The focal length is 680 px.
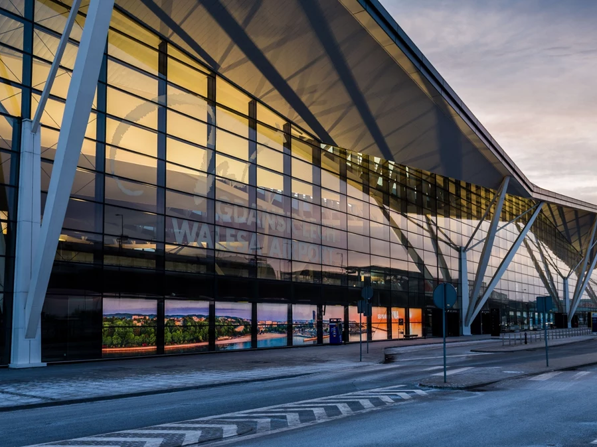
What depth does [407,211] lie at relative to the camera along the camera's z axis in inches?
2122

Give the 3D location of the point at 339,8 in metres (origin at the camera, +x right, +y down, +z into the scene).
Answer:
(1.66, -8.81, 27.85)

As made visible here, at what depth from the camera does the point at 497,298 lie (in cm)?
6959

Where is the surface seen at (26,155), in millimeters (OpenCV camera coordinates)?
(-9900, -2481, 24606)

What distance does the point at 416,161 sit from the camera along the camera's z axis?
48522 mm

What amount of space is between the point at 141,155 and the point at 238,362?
1002 centimetres

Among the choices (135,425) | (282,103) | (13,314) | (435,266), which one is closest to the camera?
(135,425)

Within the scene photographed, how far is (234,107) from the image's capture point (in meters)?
36.5

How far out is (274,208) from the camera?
128ft

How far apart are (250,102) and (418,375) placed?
21165 mm

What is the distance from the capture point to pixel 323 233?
43.2 metres

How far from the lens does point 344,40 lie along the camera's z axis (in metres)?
30.5

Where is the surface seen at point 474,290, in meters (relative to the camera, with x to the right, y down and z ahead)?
(15.93, 6.04, 61.65)

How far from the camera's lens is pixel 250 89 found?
122 ft

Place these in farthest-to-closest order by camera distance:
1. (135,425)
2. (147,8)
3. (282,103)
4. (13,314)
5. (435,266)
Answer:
(435,266) → (282,103) → (147,8) → (13,314) → (135,425)

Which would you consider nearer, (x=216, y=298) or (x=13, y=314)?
(x=13, y=314)

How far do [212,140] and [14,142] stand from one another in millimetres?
11609

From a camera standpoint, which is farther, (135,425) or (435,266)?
(435,266)

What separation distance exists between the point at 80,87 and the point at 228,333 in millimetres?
17528

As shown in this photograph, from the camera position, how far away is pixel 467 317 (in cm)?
6164

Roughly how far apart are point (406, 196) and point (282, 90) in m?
20.3

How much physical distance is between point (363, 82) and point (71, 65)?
47.3 ft

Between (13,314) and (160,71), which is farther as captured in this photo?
(160,71)
